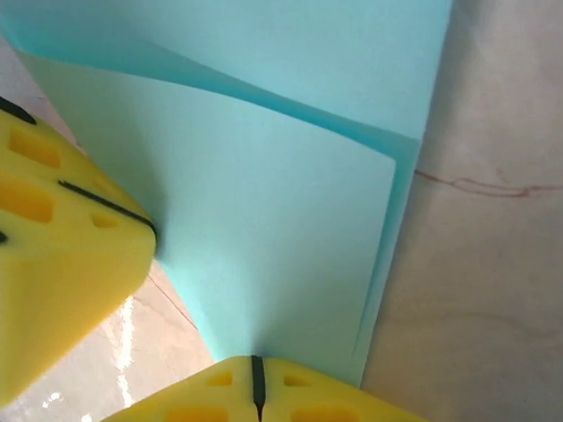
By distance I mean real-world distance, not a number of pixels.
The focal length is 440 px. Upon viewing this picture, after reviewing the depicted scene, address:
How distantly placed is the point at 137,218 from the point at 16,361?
34 mm

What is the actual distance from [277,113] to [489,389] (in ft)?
0.170

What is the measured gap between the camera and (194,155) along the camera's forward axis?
0.080 meters

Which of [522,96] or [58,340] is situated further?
[58,340]

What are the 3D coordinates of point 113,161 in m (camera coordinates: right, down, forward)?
(-0.037, -0.011, 0.093)

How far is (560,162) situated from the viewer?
0.163 feet

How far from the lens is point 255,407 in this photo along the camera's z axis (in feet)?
0.223

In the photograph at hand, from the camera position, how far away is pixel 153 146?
0.278 ft

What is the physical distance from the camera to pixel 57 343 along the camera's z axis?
0.237ft

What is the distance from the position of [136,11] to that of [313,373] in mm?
72

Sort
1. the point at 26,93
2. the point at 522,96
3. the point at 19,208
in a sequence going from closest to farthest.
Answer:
the point at 522,96 → the point at 19,208 → the point at 26,93

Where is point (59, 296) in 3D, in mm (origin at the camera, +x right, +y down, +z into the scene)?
(-35, 14, 67)

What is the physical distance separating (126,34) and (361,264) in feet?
0.191

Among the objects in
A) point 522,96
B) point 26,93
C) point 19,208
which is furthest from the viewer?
point 26,93

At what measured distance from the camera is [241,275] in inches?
3.33

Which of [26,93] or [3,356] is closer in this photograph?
[3,356]

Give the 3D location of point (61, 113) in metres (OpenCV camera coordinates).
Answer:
(-0.051, -0.023, 0.098)

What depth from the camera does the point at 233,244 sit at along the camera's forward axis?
0.271 feet

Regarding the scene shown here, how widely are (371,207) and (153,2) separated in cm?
4.9

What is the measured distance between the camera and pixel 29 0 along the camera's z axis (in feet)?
0.291

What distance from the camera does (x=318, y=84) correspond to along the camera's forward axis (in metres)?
0.061
